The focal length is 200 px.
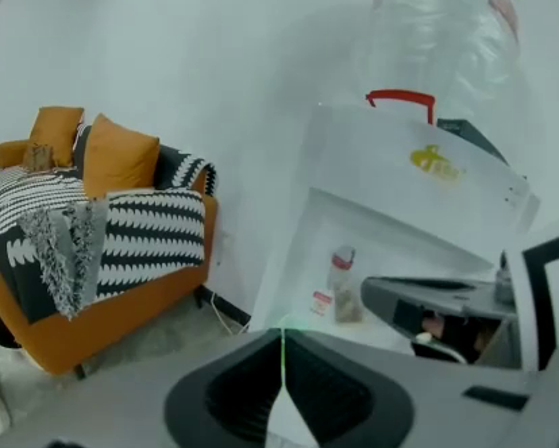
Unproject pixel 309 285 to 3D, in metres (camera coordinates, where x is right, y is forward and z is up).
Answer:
(0.047, 0.305, -0.095)

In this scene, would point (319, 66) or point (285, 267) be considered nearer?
point (285, 267)

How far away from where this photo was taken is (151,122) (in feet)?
2.535

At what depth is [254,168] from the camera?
0.624 meters

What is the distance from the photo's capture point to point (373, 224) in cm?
24.3

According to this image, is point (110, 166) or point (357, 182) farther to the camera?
point (110, 166)

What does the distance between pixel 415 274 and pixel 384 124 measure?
0.625 feet

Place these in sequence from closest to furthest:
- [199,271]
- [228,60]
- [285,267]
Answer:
[285,267] → [228,60] → [199,271]

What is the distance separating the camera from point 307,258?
0.289 m

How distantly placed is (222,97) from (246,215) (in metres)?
0.405

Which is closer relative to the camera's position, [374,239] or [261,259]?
[374,239]

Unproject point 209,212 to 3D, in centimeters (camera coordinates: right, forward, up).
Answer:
(-24.0, 68.5, 4.0)

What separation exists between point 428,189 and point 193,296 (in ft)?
3.257

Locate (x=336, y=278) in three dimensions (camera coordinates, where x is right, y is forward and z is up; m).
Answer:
(0.067, 0.229, -0.064)

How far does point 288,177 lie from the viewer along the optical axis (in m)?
0.584

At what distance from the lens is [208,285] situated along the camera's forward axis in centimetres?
86.3

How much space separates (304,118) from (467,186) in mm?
456

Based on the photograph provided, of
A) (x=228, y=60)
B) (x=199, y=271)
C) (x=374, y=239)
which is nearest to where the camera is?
(x=374, y=239)

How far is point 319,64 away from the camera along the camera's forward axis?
0.464m

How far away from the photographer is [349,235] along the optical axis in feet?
0.850

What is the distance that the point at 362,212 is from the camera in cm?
24.5

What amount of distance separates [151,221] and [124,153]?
1.200 ft

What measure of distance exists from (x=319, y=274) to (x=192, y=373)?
0.251 metres
